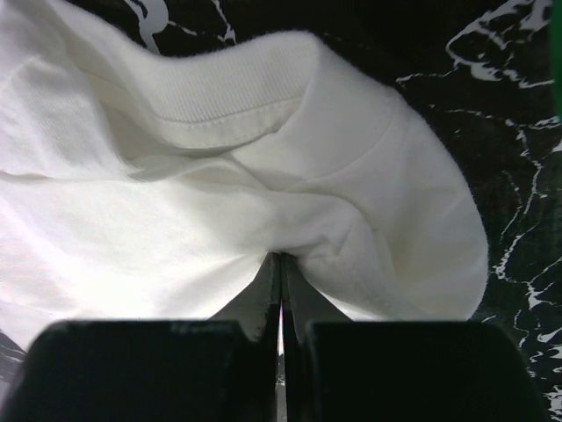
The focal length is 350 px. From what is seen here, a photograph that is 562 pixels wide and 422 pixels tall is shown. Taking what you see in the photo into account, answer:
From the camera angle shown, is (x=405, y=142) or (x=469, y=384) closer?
(x=469, y=384)

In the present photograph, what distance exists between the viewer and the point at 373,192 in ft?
0.38

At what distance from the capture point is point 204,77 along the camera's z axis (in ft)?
0.32

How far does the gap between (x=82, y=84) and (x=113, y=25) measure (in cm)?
2.1

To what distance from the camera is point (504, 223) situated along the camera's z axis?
11.7 centimetres

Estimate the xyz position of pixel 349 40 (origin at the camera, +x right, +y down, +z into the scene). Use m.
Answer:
(0.016, -0.043, 0.084)

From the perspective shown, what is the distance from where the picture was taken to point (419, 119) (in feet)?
0.32

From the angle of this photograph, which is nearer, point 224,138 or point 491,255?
point 224,138

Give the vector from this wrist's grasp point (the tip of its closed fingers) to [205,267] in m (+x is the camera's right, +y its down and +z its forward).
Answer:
(-0.033, 0.004, 0.005)

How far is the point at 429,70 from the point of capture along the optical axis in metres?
0.09

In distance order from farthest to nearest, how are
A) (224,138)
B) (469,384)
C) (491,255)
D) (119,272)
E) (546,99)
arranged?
(119,272)
(491,255)
(224,138)
(546,99)
(469,384)

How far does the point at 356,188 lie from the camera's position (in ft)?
0.38

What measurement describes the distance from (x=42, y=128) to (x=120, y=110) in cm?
2.7

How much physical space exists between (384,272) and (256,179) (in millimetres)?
61

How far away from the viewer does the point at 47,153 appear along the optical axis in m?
0.12

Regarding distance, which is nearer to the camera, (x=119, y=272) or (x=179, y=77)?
(x=179, y=77)

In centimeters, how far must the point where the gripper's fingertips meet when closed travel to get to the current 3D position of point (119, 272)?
8.3

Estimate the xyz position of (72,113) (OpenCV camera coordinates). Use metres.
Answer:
(-0.066, -0.031, 0.106)

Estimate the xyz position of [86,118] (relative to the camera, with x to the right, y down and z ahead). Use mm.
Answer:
(-62, -30, 106)

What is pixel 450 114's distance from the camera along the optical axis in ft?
0.30

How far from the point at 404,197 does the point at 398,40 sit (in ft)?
0.17

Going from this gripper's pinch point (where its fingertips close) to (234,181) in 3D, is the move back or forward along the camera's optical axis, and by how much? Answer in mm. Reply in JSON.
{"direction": "back", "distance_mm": 29}

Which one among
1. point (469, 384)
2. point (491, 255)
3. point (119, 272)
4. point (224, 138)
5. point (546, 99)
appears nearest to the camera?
point (469, 384)

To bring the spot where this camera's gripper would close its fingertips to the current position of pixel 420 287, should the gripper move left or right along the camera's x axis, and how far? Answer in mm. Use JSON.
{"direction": "right", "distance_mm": 56}

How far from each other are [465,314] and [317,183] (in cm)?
8.6

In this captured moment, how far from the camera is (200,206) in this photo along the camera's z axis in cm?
12.8

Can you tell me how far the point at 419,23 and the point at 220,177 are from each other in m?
0.07
